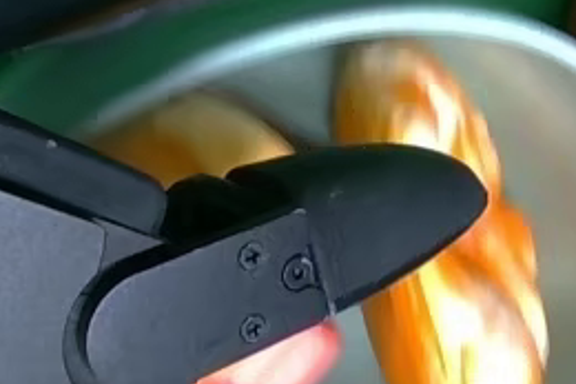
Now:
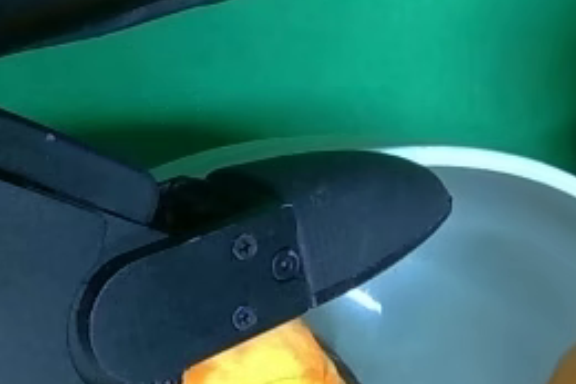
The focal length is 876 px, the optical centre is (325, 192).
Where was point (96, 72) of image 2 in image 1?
out of view
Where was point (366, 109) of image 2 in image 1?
out of view
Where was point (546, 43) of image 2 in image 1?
out of view
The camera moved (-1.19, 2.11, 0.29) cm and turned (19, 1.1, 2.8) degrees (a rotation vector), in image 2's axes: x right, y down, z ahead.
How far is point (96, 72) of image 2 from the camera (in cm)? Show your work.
Match in image 1: out of view, so can't triangulate
Depth by eye ≈ 19.5 cm
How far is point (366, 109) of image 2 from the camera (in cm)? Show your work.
Match in image 1: out of view, so can't triangulate
Depth by eye ≈ 22.7 cm
